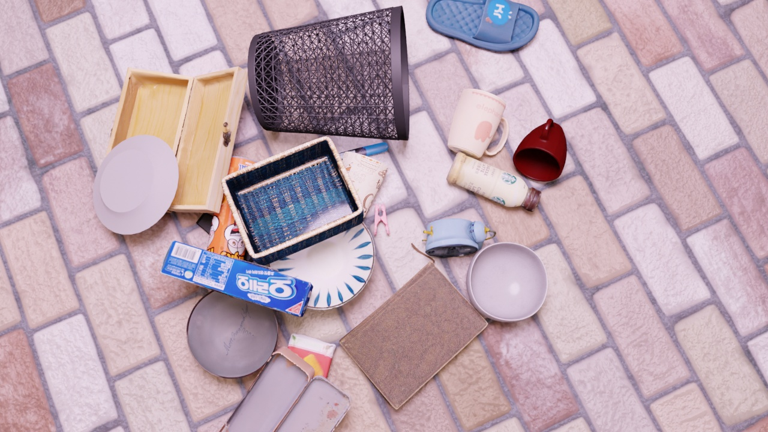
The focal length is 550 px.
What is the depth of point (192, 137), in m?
0.912
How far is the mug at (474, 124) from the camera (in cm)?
97.9
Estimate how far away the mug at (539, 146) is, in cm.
95.8
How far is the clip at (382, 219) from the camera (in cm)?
97.1
